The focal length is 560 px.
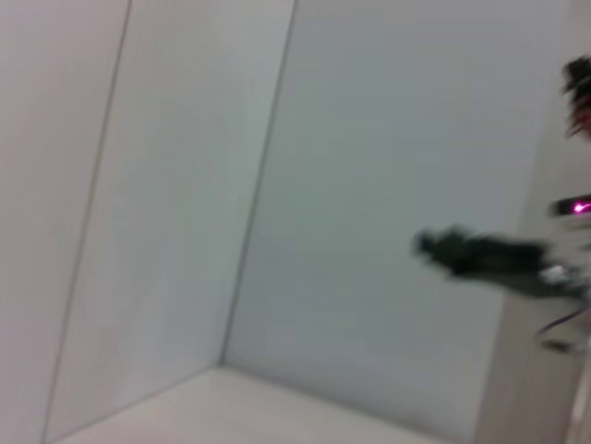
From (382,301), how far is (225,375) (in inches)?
10.54

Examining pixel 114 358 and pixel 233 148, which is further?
pixel 233 148

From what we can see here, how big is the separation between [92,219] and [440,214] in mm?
508

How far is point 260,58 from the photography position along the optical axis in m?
0.802

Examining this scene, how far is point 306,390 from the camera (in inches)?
33.69

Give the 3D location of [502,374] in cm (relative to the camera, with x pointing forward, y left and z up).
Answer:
(161.4, -60.7, -42.5)

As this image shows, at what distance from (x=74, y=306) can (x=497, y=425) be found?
1446 mm

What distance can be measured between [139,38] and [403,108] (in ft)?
1.455

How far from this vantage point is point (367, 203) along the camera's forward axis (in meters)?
0.847

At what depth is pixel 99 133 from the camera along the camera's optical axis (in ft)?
1.628

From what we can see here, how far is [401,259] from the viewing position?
83.4 centimetres

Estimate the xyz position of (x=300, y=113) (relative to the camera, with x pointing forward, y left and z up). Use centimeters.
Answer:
(87.4, -1.8, 17.3)

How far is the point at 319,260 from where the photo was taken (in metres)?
0.857

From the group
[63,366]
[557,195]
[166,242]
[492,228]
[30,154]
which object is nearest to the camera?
[30,154]

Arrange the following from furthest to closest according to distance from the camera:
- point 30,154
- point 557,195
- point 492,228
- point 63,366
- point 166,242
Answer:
point 557,195 → point 492,228 → point 166,242 → point 63,366 → point 30,154

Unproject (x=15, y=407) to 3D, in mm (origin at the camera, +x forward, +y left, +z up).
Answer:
(483, 233, -156)

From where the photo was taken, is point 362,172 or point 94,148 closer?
point 94,148

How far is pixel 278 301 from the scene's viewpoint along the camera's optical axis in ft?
2.844

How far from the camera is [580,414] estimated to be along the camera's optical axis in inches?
66.05

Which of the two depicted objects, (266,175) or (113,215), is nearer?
(113,215)

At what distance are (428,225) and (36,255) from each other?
1.813 ft

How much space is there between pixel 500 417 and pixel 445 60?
117.8cm

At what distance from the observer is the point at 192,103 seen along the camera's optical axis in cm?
64.4
